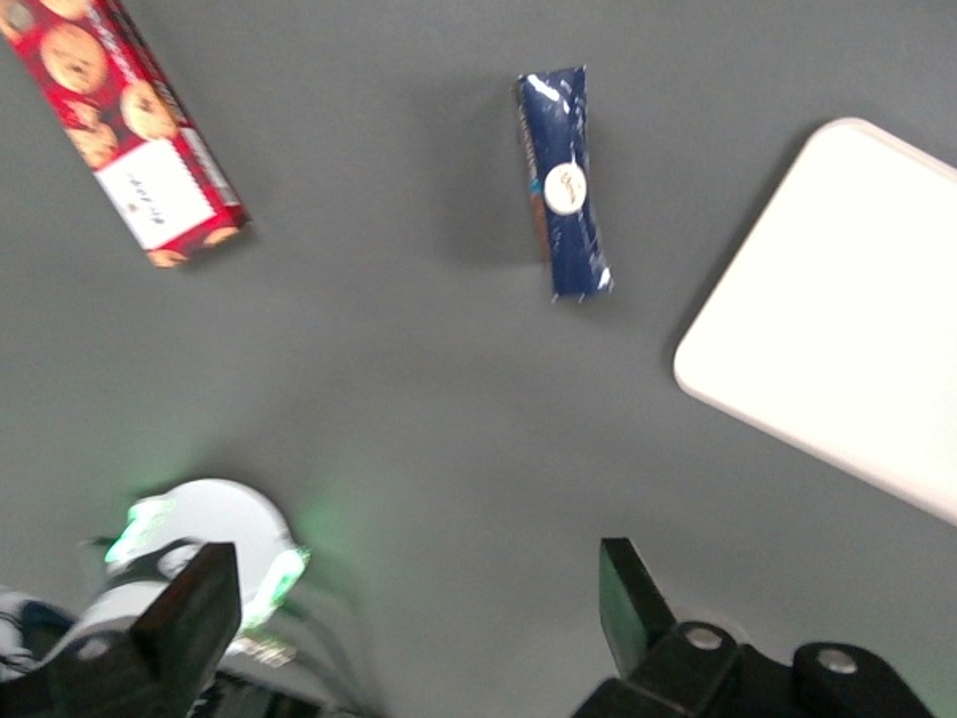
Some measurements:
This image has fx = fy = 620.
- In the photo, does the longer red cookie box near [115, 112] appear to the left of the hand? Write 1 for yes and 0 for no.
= 1
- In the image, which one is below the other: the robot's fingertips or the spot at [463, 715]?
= the spot at [463, 715]
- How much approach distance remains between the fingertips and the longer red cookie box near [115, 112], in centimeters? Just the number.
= 30.9
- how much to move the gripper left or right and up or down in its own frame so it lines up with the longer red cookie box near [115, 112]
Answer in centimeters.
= left 23.1, up 16.8
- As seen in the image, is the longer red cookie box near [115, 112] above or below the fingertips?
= above
